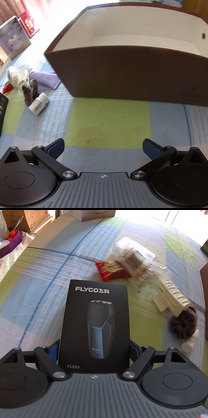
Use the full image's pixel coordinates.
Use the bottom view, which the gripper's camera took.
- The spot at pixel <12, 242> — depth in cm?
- 50.0 centimeters
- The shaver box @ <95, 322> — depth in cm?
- 12.6 centimeters
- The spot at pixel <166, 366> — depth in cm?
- 6.5 centimeters
